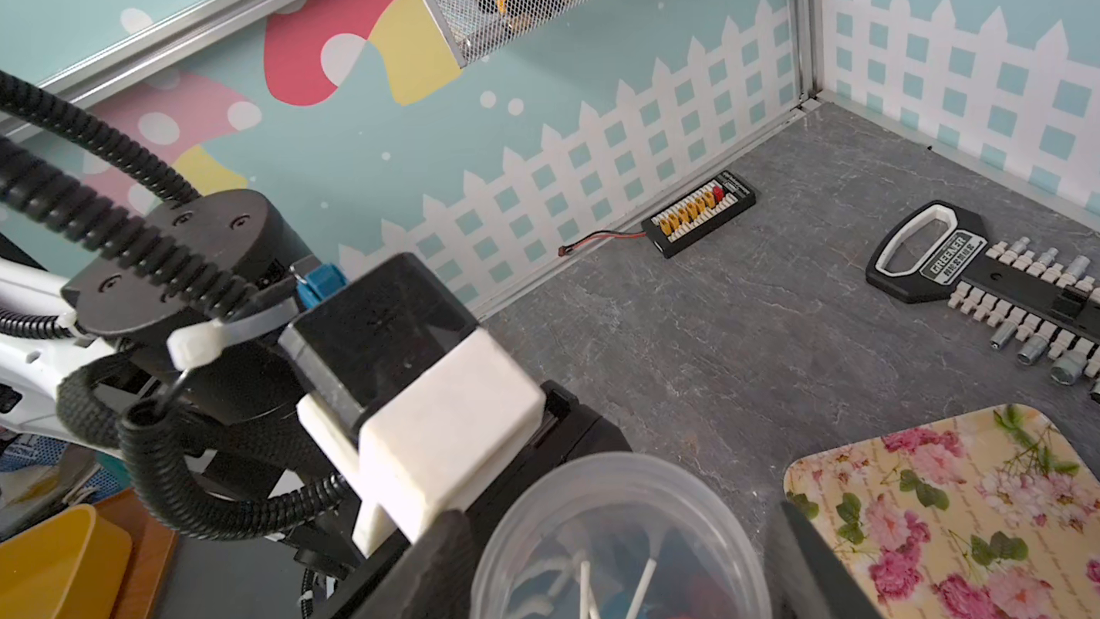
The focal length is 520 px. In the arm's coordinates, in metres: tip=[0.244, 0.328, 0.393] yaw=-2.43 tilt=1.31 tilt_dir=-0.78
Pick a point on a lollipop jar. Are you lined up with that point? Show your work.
Lollipop jar: at (621, 617)
Spot straight below the gripper: below the picture
Error right in the picture: about -0.002 m
Error up in the picture: about -0.007 m, after correcting for the viewing angle (in raw pixels, the point is above the landing spot)
Picture right, in the arm's axes = (cos(yaw), sin(yaw)) = (cos(-2.43), sin(-2.43)) = (-0.757, -0.653)
Picture up, in the arm's axes = (-sin(yaw), cos(yaw)) = (0.653, -0.757)
Move = error right * picture right + error up * picture up = -0.002 * (-0.757, -0.653) + (-0.007) * (0.653, -0.757) = (-0.003, 0.007) m
Goal = tip + move = (0.244, 0.328) + (-0.003, 0.007) = (0.241, 0.335) m
Length of the move = sqrt((-0.003)^2 + 0.007^2) = 0.008 m
Lined up (within 0.02 m)? 0.008 < 0.02, so yes
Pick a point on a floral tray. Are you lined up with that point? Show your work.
Floral tray: at (1006, 569)
Spot straight below the gripper: below the picture
Error right in the picture: about 0.180 m
Error up in the picture: about 0.100 m
Picture right, in the arm's axes = (cos(yaw), sin(yaw)) = (cos(-2.43), sin(-2.43)) = (-0.757, -0.653)
Picture up, in the arm's axes = (-sin(yaw), cos(yaw)) = (0.653, -0.757)
Move = error right * picture right + error up * picture up = 0.180 * (-0.757, -0.653) + 0.100 * (0.653, -0.757) = (-0.071, -0.193) m
Goal = tip + move = (0.244, 0.328) + (-0.071, -0.193) = (0.173, 0.135) m
Length of the move = sqrt((-0.071)^2 + (-0.193)^2) = 0.206 m
Lined up (within 0.02 m)? 0.206 >= 0.02, so no
